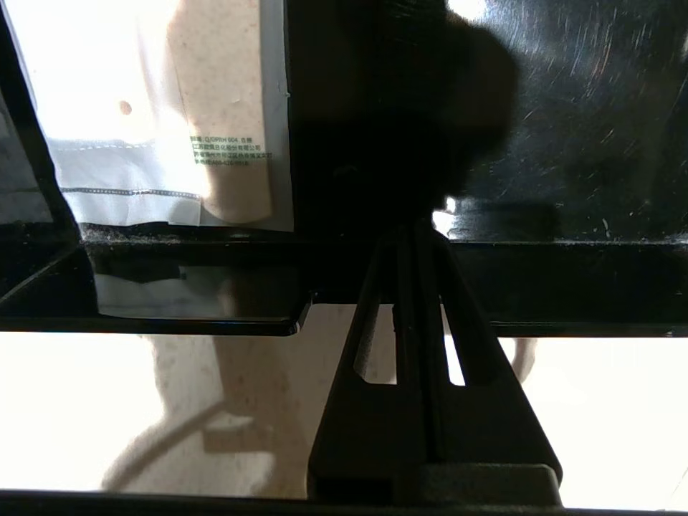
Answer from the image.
Along the viewing direction, how far away is the spot at (585, 25)?
[A] 11.2 cm
[B] 7.7 cm
Answer: A
Along the viewing direction, how far away is the spot at (578, 399)?
[A] 18.3 cm
[B] 28.2 cm
[C] 43.5 cm
[D] 67.0 cm
Answer: A
Along the viewing direction, how far away is the spot at (87, 375)?
[A] 19.0 cm
[B] 10.2 cm
Answer: A
Along the viewing direction, how far away is the spot at (135, 223)?
[A] 7.2 cm
[B] 3.6 cm
[C] 14.3 cm
Answer: C
Along the viewing direction, how far away is the spot at (112, 87)?
[A] 7.1 cm
[B] 12.3 cm
[C] 4.0 cm
Answer: B
